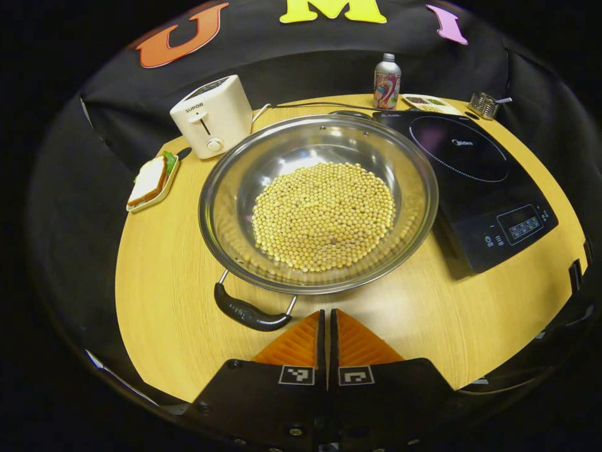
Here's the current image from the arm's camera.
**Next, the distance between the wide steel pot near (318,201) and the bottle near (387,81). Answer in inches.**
Roughly 14in.

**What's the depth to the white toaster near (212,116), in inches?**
Roughly 11in from the viewpoint.

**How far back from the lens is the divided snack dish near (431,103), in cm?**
The camera is 36cm from the divided snack dish near (431,103).

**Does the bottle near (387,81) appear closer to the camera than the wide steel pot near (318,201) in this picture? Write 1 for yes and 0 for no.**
0

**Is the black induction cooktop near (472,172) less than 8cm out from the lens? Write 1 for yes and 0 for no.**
0

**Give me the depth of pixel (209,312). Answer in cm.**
It's about 21cm away.

